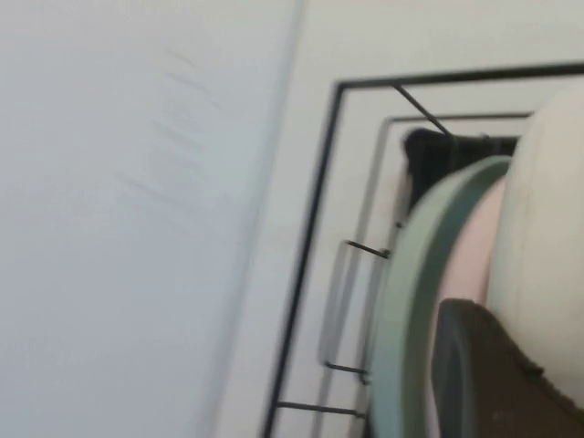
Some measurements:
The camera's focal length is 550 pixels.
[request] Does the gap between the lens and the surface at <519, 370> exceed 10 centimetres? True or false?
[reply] false
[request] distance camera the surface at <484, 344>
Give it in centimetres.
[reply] 9 centimetres
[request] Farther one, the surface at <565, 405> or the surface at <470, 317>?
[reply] the surface at <470, 317>
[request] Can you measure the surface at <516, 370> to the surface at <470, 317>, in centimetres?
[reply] 2 centimetres
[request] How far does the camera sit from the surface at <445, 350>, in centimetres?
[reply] 10 centimetres
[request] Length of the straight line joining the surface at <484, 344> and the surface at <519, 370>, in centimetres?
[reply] 1 centimetre
